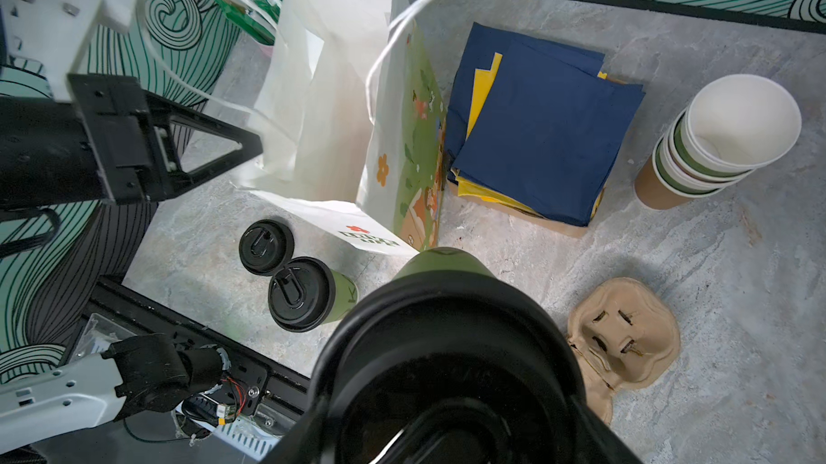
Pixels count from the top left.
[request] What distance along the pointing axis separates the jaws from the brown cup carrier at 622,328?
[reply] 0.241 m.
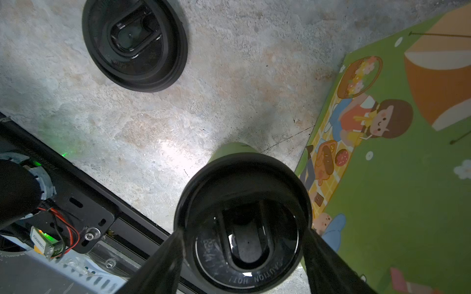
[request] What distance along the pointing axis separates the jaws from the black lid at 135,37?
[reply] 0.113 m.
